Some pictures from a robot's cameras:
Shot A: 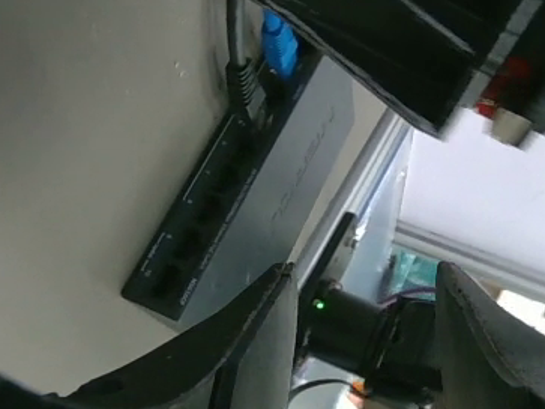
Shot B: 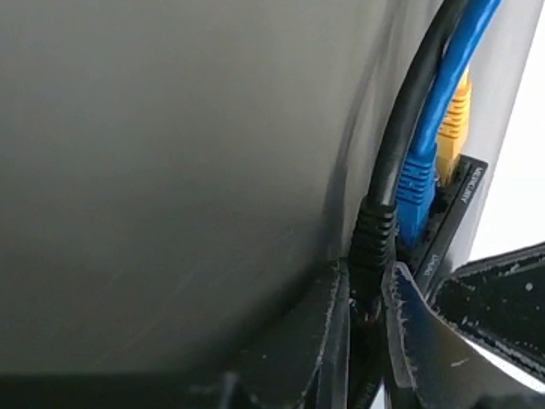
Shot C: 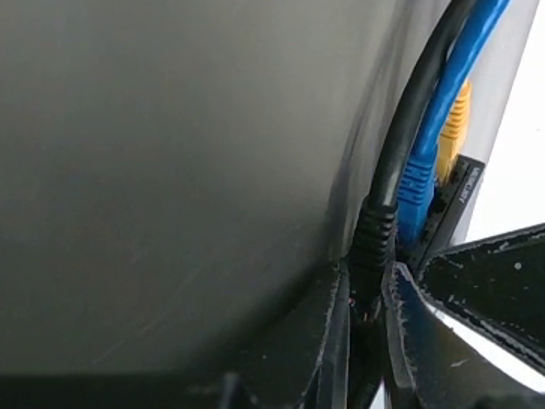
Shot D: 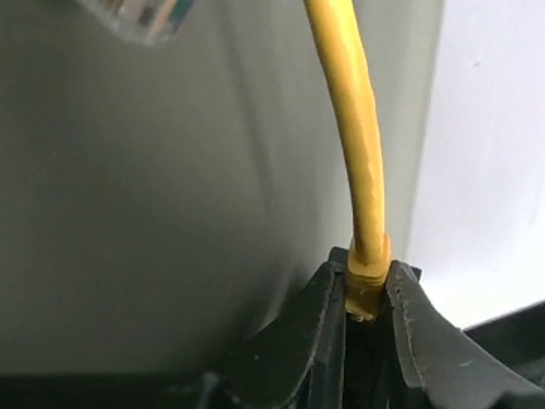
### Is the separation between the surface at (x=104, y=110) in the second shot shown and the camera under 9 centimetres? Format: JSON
{"result": true}

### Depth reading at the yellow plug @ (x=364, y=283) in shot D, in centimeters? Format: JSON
{"result_cm": 12.9}

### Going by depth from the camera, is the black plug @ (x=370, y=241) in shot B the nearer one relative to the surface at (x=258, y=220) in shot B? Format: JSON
{"result": false}

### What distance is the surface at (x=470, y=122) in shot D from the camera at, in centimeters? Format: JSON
{"result_cm": 48.8}

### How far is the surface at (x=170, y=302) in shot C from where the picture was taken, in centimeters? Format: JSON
{"result_cm": 9.4}

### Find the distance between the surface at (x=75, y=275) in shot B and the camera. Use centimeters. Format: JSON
{"result_cm": 7.6}

